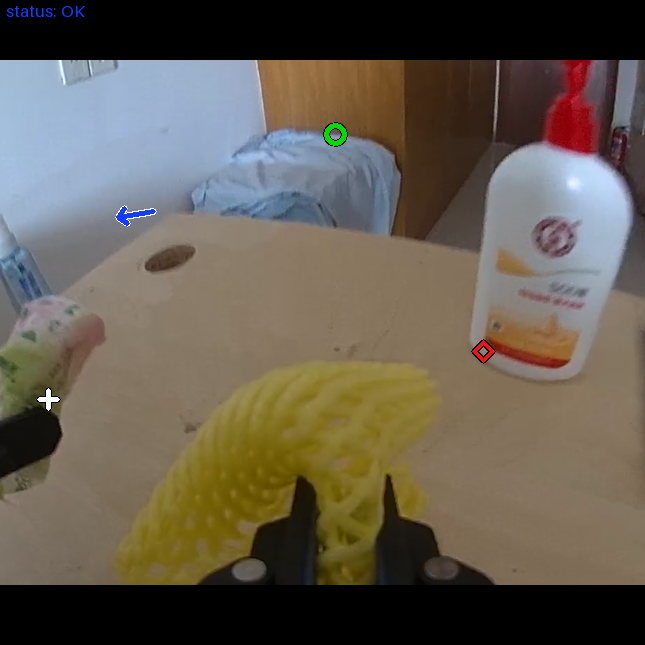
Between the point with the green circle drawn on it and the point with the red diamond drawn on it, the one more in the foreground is the point with the red diamond drawn on it.
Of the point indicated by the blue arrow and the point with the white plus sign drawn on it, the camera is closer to the point with the white plus sign drawn on it.
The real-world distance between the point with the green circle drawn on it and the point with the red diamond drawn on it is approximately 146.7 cm.
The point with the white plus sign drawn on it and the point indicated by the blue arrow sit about 119.2 cm from each other.
